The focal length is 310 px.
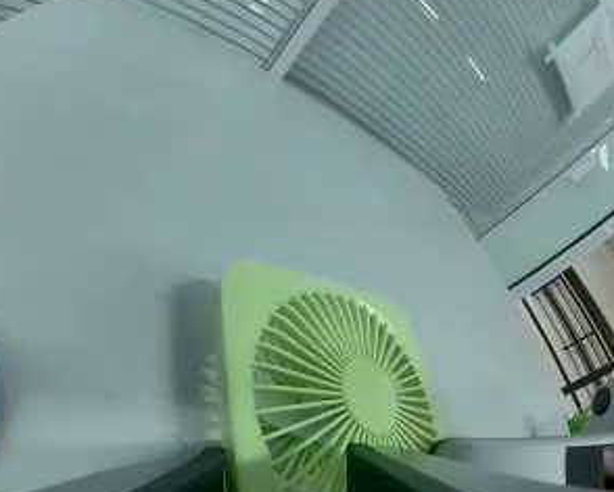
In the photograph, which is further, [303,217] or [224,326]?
[303,217]

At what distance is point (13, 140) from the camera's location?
5.53 inches

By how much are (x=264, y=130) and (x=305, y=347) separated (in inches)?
12.14

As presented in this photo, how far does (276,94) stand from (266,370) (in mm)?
505

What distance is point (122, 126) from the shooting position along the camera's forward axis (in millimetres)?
211

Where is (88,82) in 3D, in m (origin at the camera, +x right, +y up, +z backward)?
(-0.178, 0.145, -0.223)

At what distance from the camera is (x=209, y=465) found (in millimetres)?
72

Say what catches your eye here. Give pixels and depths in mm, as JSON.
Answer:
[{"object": "fan", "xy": [322, 399], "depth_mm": 106}]

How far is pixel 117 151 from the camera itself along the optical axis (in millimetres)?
191

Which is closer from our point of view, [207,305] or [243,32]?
[207,305]

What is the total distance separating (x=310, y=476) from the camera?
0.09 metres

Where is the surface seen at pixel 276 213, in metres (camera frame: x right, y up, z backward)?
(-0.024, 0.027, -0.257)

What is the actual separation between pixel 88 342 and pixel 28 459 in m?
0.05

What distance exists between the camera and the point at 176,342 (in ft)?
0.43

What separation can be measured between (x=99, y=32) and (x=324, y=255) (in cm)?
37.3

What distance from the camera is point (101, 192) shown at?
15.9 cm

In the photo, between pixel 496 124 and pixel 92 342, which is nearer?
pixel 92 342

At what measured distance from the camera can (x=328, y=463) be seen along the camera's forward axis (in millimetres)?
93
